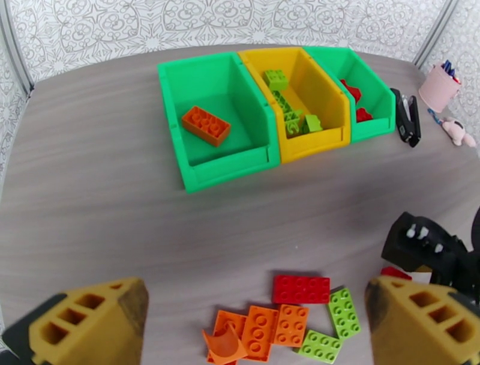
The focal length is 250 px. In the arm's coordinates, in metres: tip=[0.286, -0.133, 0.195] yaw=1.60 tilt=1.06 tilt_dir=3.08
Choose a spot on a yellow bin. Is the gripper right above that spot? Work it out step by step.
Yellow bin: pixel (312, 144)
Where the gripper would land: (224, 308)
Gap right in the image ≈ 0.103 m
Gap up in the image ≈ 0.202 m
Image right, in the arm's axes = (cos(yaw), sin(yaw)) = (cos(1.60), sin(1.60)) = (-0.029, 1.000)
Image up, in the arm's axes = (-sin(yaw), cos(yaw)) = (-1.000, -0.029)
Move = gap right × image right + gap up × image up = 0.103 × (-0.029, 1.000) + 0.202 × (-1.000, -0.029) = (-0.205, 0.097) m
Goal = tip + move = (0.286, -0.133) + (-0.205, 0.097) = (0.081, -0.036) m
Distance to move = √((-0.205)² + 0.097²) = 0.227 m
Lined up (within 0.02 m)? 0.227 ≥ 0.02, so no
